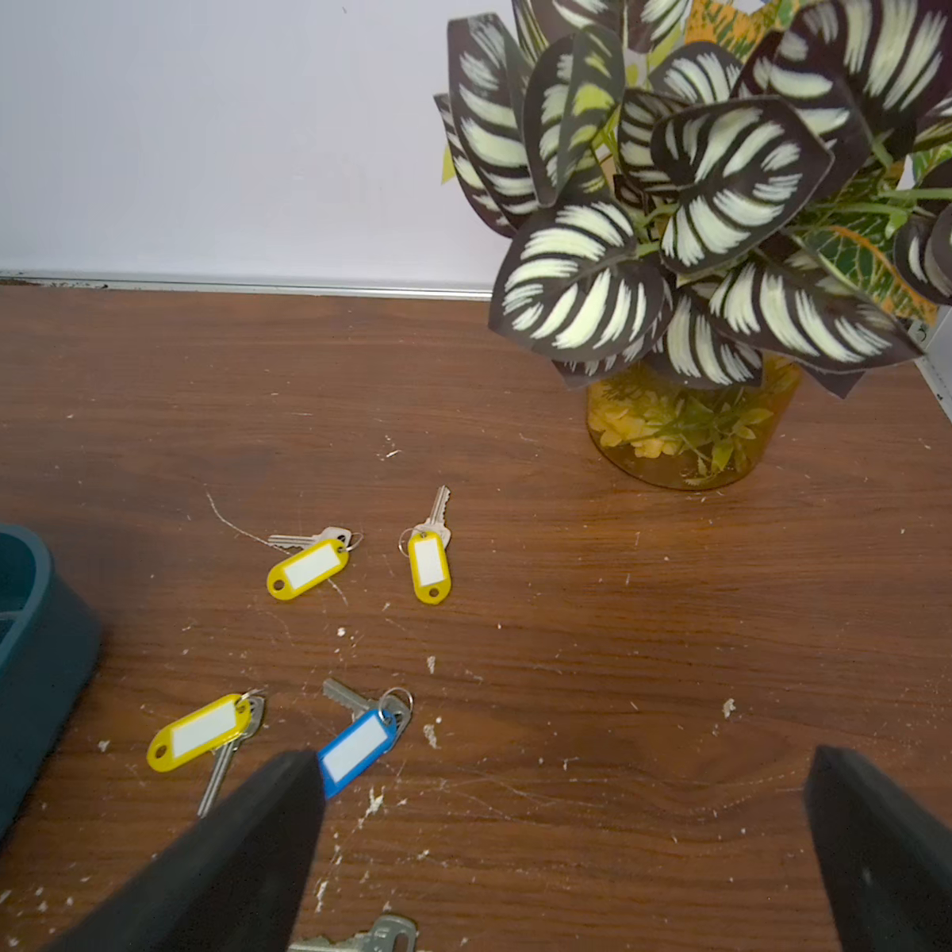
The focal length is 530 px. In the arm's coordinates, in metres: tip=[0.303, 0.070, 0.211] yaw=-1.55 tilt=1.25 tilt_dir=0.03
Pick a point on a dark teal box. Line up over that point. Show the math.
Dark teal box: pixel (32, 642)
Where the gripper would land: (560, 941)
Offset right in the picture ≈ -0.253 m
Offset up in the picture ≈ 0.094 m
Picture right, in the arm's axes = (cos(yaw), sin(yaw)) = (cos(-1.55), sin(-1.55)) = (0.021, -1.000)
Picture up, in the arm's axes = (-sin(yaw), cos(yaw)) = (1.000, 0.021)
Move = offset right × picture right + offset up × picture up = -0.253 × (0.021, -1.000) + 0.094 × (1.000, 0.021) = (0.089, 0.255) m
Target = tip + move = (0.303, 0.070) + (0.089, 0.255) = (0.392, 0.325) m
Distance to move = √(0.089² + 0.255²) = 0.270 m
Lined up to begin with (within 0.02 m)? 0.270 ≥ 0.02, so no
